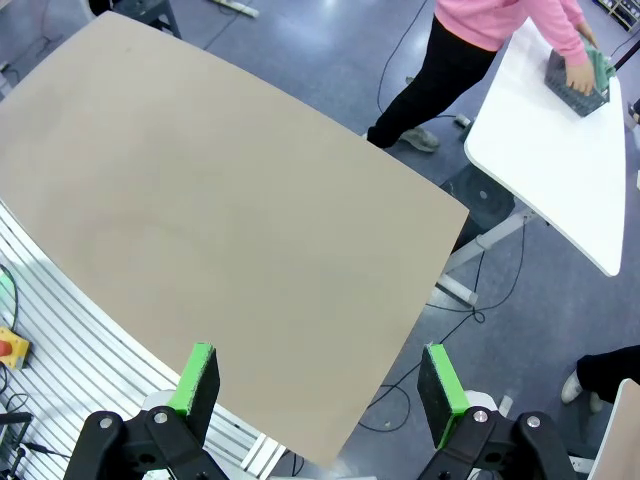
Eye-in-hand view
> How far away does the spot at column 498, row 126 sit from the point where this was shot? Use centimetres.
Around 86.5 cm
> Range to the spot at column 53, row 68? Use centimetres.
Around 71.3 cm
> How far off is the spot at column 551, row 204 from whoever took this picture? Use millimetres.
Around 814 mm
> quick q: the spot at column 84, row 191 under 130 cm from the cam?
Yes
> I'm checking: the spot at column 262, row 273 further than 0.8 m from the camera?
No
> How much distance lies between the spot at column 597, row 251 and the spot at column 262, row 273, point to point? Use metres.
Around 0.878 m
